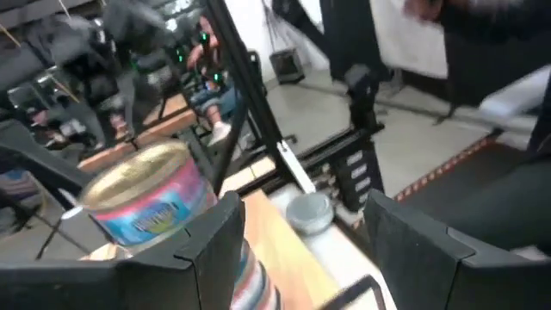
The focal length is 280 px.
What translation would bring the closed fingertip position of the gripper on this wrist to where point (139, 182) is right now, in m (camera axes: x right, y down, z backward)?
(-0.113, -0.001, -0.096)

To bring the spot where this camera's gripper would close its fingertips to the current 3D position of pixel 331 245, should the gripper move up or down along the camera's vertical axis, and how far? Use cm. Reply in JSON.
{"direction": "down", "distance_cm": 13.4}

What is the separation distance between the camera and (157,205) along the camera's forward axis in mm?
190

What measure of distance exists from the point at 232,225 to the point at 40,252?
3.83 metres

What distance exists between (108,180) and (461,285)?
22.8 centimetres

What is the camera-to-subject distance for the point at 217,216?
81mm

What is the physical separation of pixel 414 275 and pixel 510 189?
29.81 inches

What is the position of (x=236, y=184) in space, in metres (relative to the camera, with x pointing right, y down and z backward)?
(-0.106, 0.070, -0.714)

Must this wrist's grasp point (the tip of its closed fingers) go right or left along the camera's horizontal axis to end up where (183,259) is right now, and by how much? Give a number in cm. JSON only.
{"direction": "left", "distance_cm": 3.0}

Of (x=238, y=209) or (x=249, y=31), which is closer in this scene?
(x=238, y=209)

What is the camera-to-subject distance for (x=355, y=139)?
0.69 m

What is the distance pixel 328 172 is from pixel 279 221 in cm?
25.4

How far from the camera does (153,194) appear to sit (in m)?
0.19

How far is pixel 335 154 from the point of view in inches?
26.89

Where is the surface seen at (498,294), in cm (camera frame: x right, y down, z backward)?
(3.9, 2.4, -4.9)

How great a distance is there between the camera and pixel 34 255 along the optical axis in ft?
9.37

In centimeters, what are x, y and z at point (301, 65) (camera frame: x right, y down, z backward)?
(39.1, -151.3, -457.0)

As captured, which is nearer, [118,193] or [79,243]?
[118,193]

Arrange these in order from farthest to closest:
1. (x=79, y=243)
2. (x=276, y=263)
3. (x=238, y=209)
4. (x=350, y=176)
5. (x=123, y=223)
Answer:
(x=79, y=243) > (x=350, y=176) > (x=276, y=263) > (x=123, y=223) > (x=238, y=209)

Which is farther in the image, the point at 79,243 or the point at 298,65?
the point at 298,65

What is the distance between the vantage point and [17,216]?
12.859 ft

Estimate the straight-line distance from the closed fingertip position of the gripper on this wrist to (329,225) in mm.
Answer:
440

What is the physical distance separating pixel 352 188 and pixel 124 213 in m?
0.63

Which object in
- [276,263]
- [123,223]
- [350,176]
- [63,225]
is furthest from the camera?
[63,225]

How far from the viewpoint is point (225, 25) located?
525 millimetres

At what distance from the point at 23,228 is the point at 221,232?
5.00 meters

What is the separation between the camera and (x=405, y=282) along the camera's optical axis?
0.08 m
